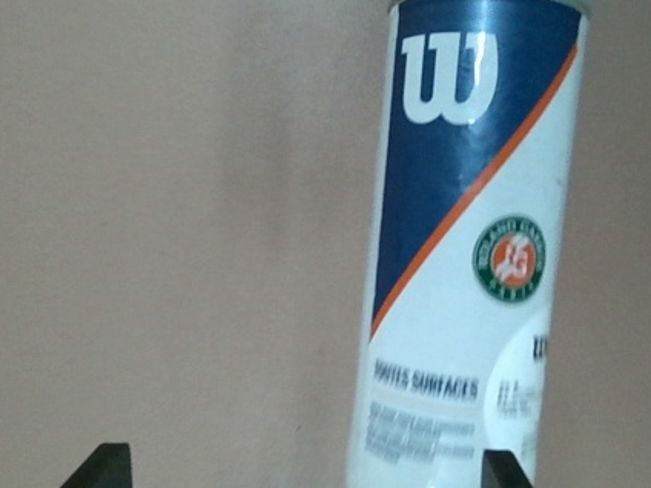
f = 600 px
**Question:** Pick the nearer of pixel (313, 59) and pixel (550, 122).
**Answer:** pixel (550, 122)

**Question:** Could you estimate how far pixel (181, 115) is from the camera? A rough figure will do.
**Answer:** ~28 centimetres

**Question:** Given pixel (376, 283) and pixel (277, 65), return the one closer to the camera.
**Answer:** pixel (376, 283)

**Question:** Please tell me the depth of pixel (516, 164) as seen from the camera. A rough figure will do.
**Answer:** ~19 centimetres

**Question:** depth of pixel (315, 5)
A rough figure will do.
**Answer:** ~27 centimetres

